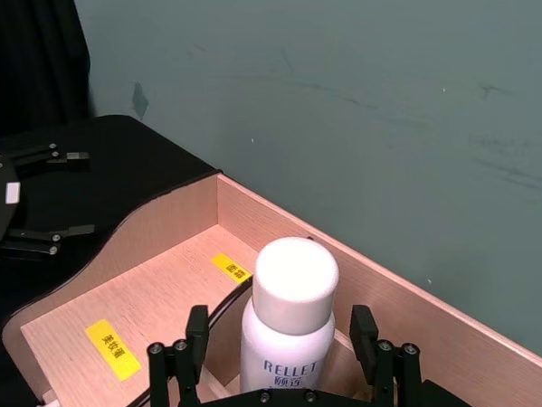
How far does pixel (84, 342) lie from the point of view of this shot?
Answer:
It's 22.7 centimetres away.
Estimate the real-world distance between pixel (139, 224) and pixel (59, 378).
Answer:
11.1 centimetres or so.
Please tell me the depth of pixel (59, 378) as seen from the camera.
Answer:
It's roughly 20.7 centimetres from the lens.
